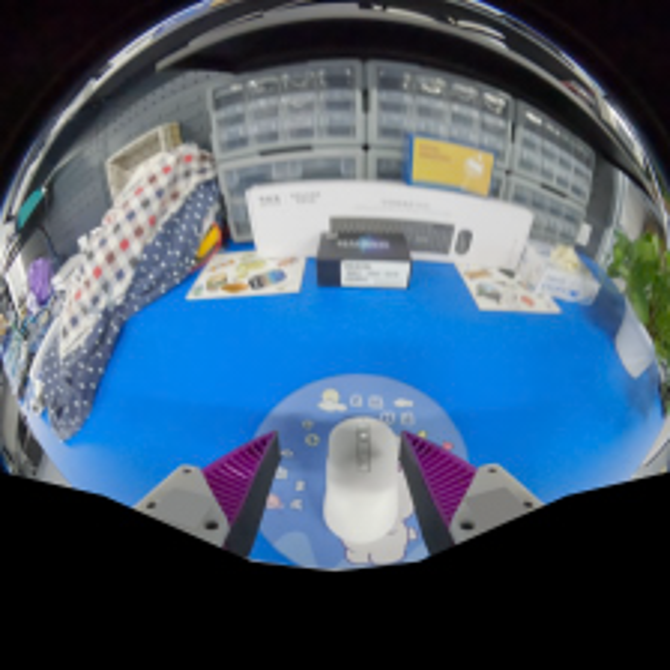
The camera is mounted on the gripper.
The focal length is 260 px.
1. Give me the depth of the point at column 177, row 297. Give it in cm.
41.3 centimetres
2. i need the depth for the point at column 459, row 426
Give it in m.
0.244 metres
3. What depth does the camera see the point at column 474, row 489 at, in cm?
7.9 centimetres
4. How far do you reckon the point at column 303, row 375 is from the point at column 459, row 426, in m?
0.183 metres
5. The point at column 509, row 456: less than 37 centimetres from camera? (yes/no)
yes
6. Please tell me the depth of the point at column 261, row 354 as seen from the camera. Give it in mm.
321 millimetres
